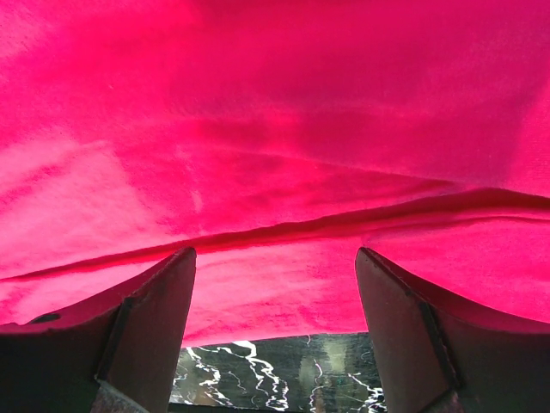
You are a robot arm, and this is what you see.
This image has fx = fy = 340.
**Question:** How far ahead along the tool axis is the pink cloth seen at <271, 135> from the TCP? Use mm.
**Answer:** 14 mm.

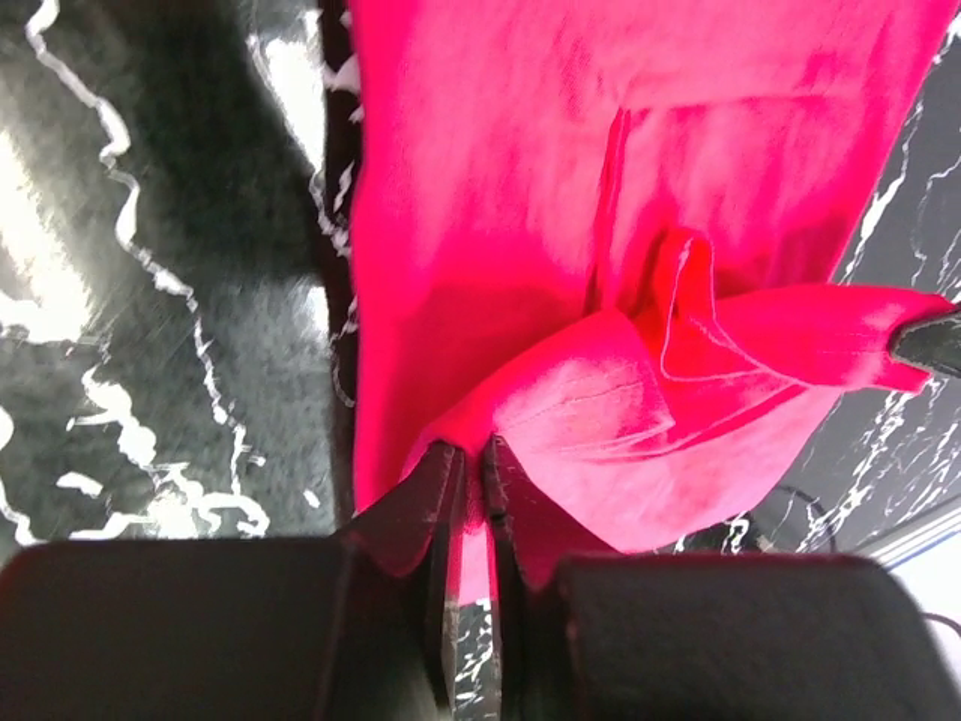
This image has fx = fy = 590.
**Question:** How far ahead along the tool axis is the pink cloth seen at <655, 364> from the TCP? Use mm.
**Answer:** 46 mm.

